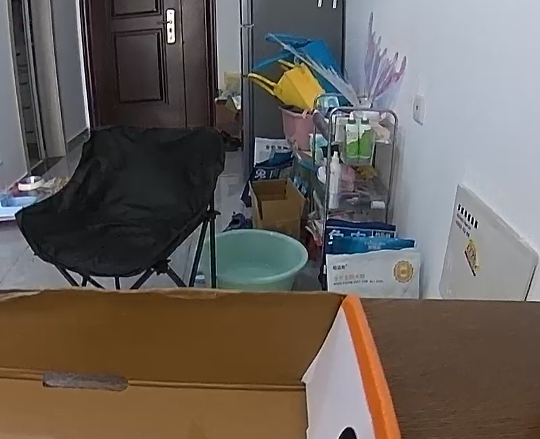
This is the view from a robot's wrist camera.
### Give the depth of the spot at (457, 102) relative to the camera. Reply in plain English.
The camera sees the spot at (457, 102) at a depth of 1.30 m.

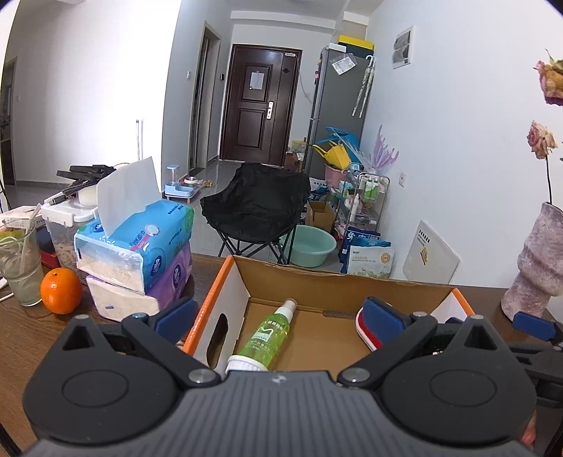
### Give the depth of the spot at (410, 56) relative to the camera. Reply in plain English.
The camera sees the spot at (410, 56) at a depth of 1.40 m.

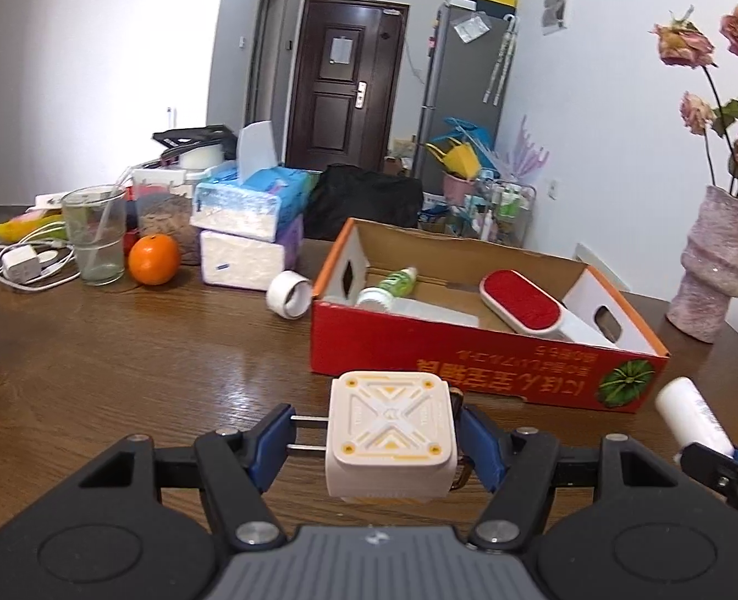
### Give the depth of the spot at (461, 183) relative to the camera. Reply in plain English.
The camera sees the spot at (461, 183) at a depth of 2.53 m.

